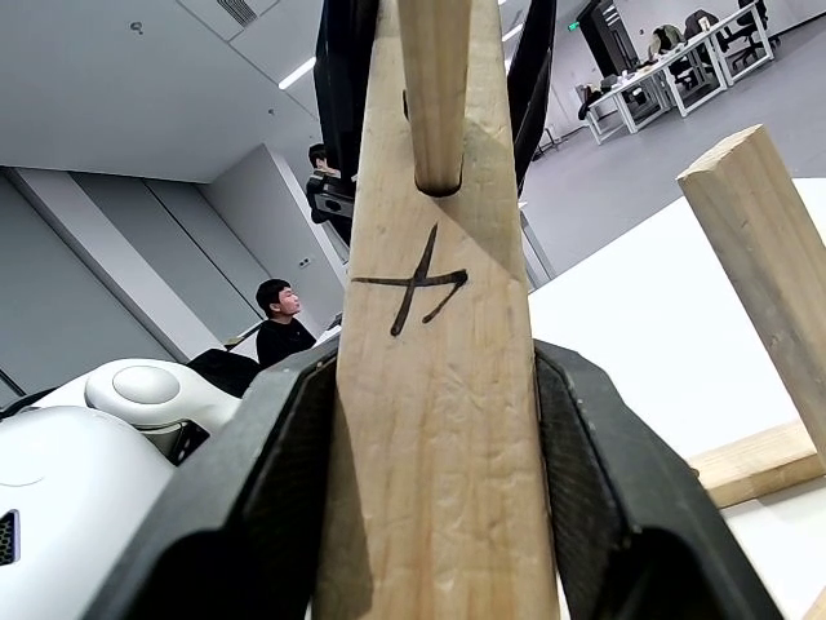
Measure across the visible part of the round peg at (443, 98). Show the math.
True size ≈ 1.2 cm
Edges: (405, 98), (465, 98)
Size in pixels = 465 - 405 = 60 px
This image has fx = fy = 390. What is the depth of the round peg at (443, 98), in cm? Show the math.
Depth = focal length · true size / size in pixels = 390 · 1.2 / 60 = 7.8 cm
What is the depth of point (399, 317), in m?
0.09
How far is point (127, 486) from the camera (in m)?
0.21
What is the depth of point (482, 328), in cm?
8.4
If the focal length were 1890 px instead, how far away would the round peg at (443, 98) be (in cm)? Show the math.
Depth = focal length · true size / size in pixels = 1890 · 1.2 / 60 = 37.8 cm
